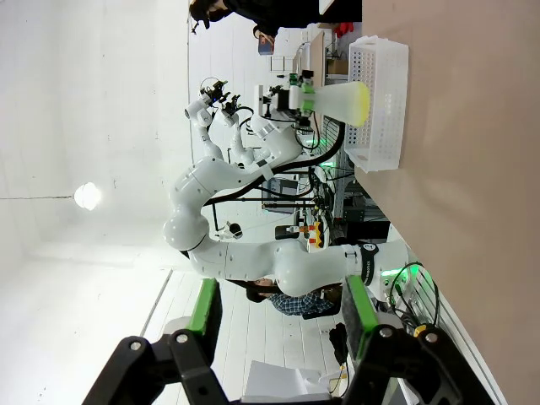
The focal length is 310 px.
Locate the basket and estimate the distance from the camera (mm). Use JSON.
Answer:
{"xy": [384, 93], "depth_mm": 550}

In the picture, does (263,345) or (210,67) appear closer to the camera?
(263,345)

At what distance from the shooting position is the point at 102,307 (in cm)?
294.3

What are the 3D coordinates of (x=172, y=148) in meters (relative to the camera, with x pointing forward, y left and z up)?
(4.412, 1.517, 0.885)

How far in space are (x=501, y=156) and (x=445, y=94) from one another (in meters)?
0.164

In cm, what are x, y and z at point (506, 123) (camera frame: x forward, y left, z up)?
(27.9, -28.2, 10.0)

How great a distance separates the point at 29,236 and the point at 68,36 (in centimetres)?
312.1

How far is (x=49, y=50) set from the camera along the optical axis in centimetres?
324.1

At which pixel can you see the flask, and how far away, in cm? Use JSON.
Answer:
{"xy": [344, 102], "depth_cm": 62.4}

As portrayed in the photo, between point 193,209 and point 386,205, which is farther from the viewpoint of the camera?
point 193,209

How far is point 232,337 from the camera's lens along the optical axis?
8.652 ft

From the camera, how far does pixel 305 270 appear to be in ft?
2.580

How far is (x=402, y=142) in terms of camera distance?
0.593m

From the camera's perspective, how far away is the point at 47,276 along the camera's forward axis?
10.333 ft

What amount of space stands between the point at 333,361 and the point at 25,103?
5018mm

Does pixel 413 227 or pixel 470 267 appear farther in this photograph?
pixel 413 227

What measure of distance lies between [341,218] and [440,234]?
1585 mm

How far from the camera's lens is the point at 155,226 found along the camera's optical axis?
4714 mm

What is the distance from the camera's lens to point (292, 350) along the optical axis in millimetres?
2590
